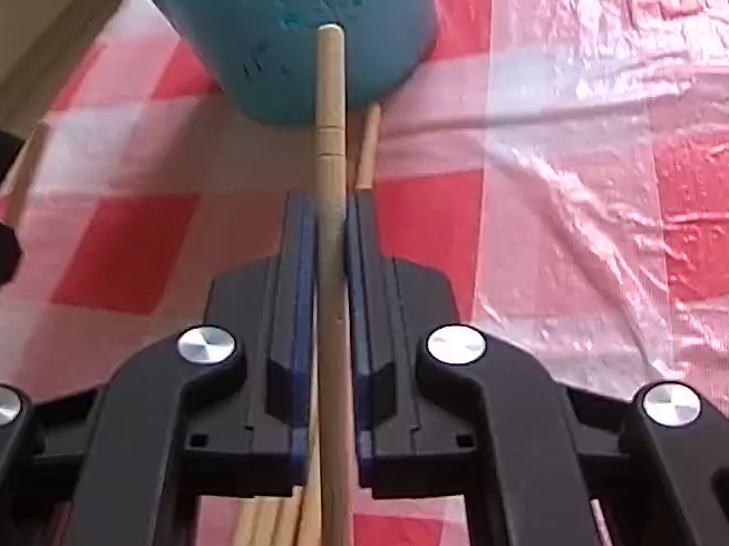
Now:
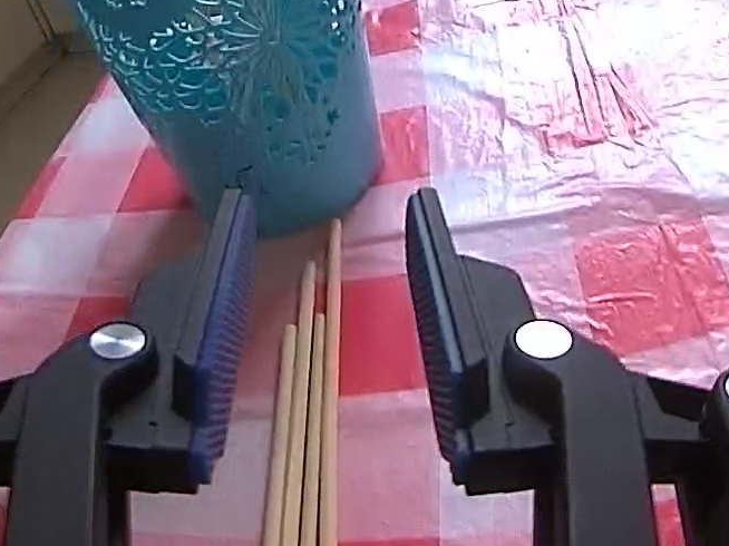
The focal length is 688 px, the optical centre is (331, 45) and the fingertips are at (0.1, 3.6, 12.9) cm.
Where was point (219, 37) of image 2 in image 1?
out of view
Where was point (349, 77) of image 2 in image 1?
out of view
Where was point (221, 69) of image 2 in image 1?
out of view
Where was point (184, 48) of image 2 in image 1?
out of view
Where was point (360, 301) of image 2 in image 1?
[400, 205]
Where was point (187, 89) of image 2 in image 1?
out of view
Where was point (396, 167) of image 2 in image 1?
[454, 40]
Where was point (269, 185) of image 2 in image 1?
[289, 63]
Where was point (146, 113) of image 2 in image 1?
out of view
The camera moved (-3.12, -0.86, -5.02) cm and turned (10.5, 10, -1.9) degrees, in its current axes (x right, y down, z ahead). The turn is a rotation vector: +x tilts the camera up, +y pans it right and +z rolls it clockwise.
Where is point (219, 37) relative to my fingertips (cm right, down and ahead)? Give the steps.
Match in image 1: out of view, so can't triangulate
Depth ≈ 24.6 cm
Right of the camera = (x - centre x) · depth / focal length = (219 - 331) · 24.6 / 688 = -4.0 cm
Down from the camera = (y - centre y) · depth / focal length = (37 - 45) · 24.6 / 688 = -0.3 cm
From the fingertips = (right, down, depth) - fingertips = (-4.0, -0.3, 24.6) - (0.1, 3.6, 12.9) = (-4.1, -3.9, 11.7) cm
If I closed now, would that point be between the fingertips? no
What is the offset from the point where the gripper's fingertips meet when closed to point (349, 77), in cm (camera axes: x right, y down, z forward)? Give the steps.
Match in image 1: out of view, so can't triangulate
Depth ≈ 28.9 cm
Right of the camera = (x - centre x) · depth / focal length = (349 - 331) · 28.9 / 688 = 0.8 cm
Down from the camera = (y - centre y) · depth / focal length = (77 - 45) · 28.9 / 688 = 1.3 cm
From the fingertips = (right, down, depth) - fingertips = (0.8, 1.3, 28.9) - (0.1, 3.6, 12.9) = (0.7, -2.3, 16.0) cm
If I closed now, would that point be between the fingertips? no
